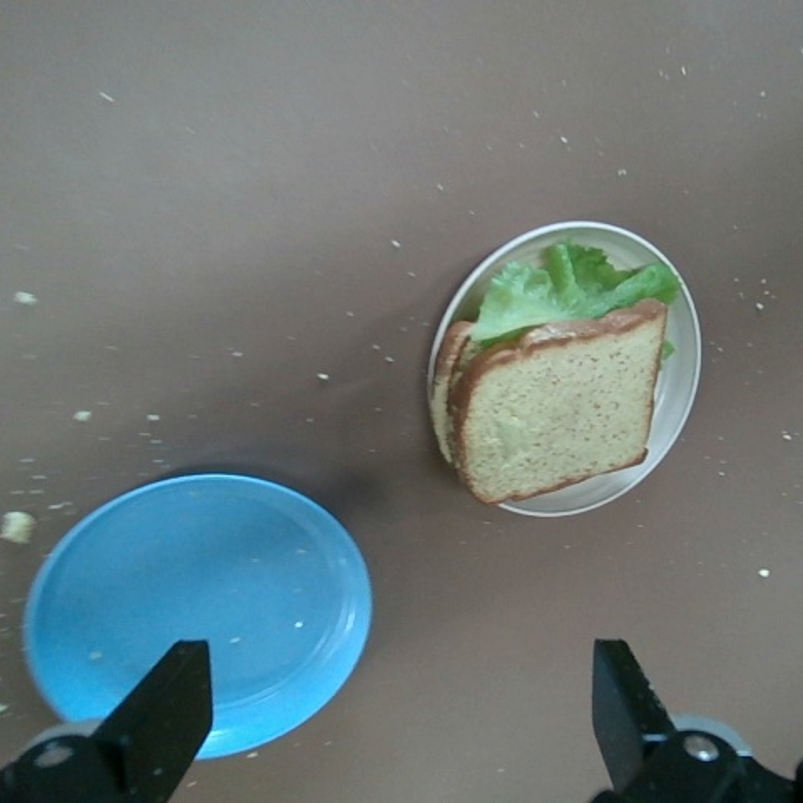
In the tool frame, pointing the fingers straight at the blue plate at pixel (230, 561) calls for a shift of 12.6 cm left and 5.5 cm down.
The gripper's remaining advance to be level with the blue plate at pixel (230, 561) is 23.9 cm.
